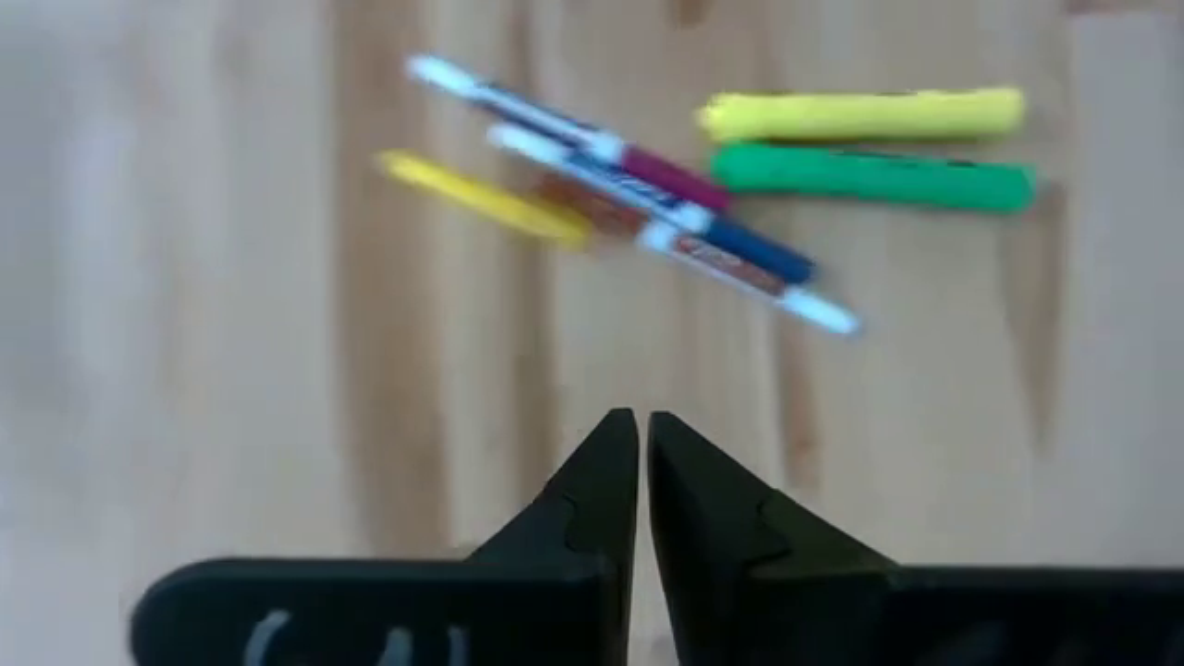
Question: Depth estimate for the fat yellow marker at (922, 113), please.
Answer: 23.0 cm

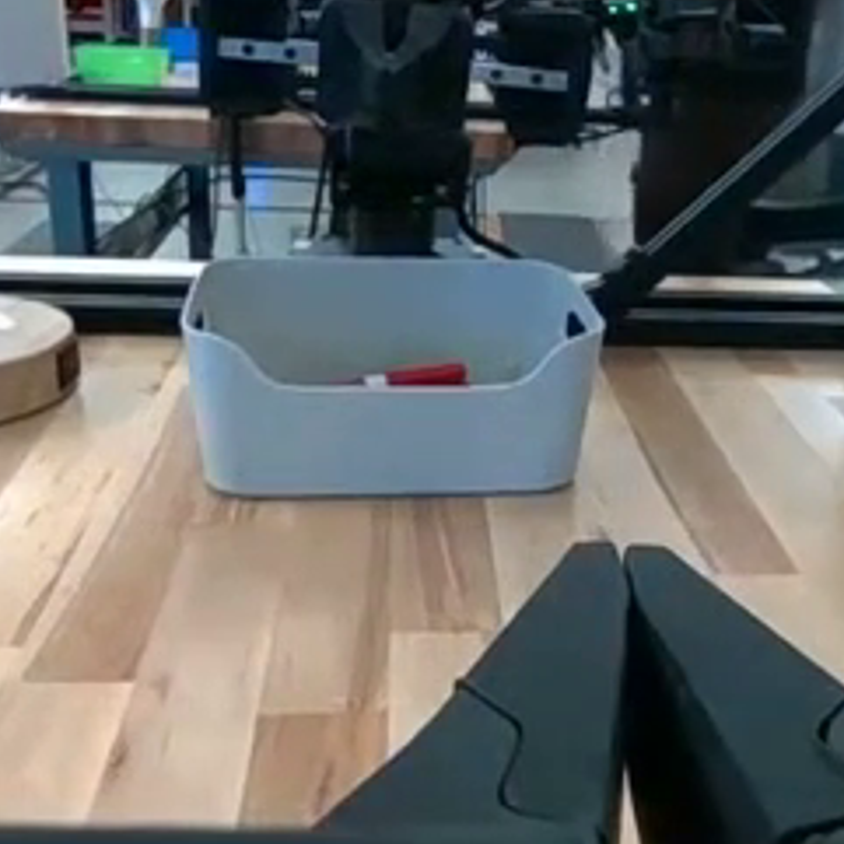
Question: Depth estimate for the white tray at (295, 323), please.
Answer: 63.6 cm

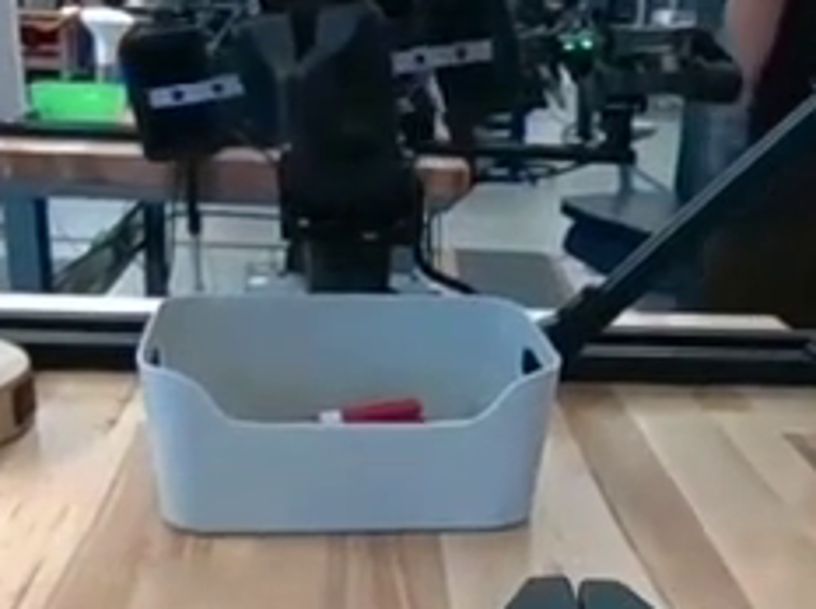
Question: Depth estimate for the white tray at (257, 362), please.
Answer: 63.8 cm

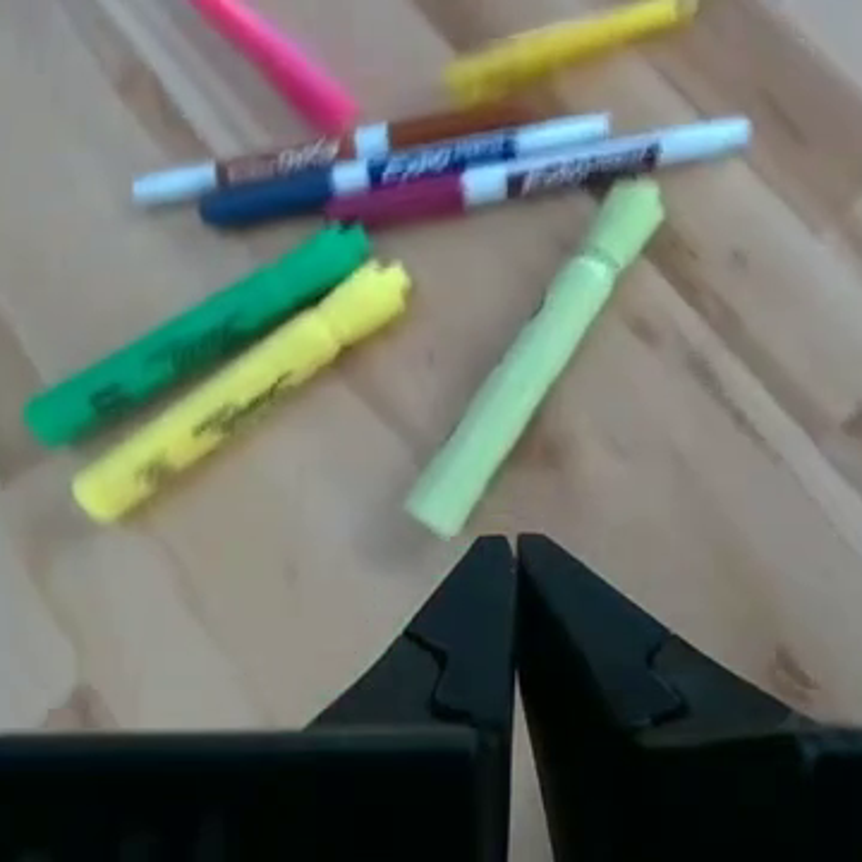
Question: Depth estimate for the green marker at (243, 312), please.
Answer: 24.2 cm

